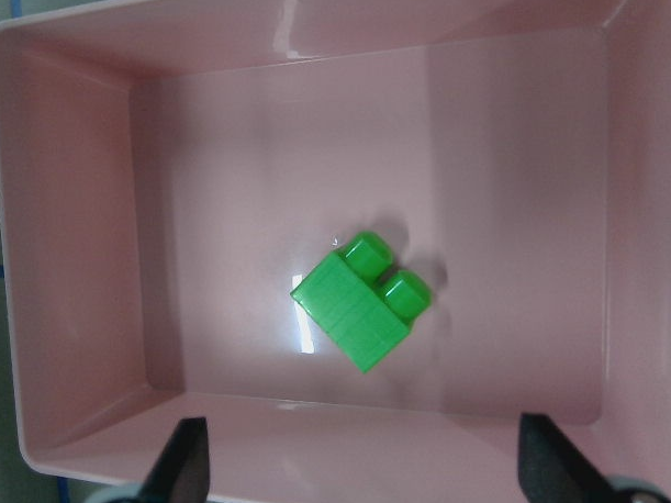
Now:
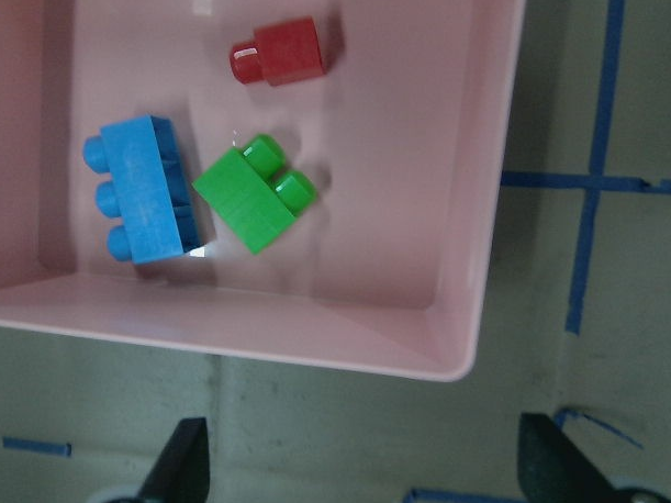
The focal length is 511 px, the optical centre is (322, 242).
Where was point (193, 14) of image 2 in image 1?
[278, 108]
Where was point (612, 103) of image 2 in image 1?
out of view
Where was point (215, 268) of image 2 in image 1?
[323, 380]
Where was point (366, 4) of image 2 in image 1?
[471, 70]
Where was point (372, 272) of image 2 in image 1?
[511, 382]
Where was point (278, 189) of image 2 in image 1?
[386, 296]
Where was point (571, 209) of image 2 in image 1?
out of view
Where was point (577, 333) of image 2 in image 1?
out of view
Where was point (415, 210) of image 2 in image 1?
[559, 304]
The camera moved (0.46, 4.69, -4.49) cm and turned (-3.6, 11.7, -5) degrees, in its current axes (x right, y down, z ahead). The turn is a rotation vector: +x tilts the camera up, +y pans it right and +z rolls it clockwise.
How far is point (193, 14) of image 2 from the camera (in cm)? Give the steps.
In image 1: (278, 108)
Lens distortion: small
Without the rotation = (278, 108) rotated by (3.6, -11.7, 5) degrees = (182, 59)
Shift in y = 59 - 14 = 45 px
Pixels from centre = 59 - 242 = -183 px
Depth = (focal length * move down - pixels from centre * move ahead) / shift = (511 * 4.69 - (-183) * (-4.49)) / 45 = (2396.59 - 821.67) / 45 = 1574.92 / 45 = 35.0 cm
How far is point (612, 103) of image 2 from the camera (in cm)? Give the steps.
In image 1: out of view, so can't triangulate
Depth: about 33.1 cm
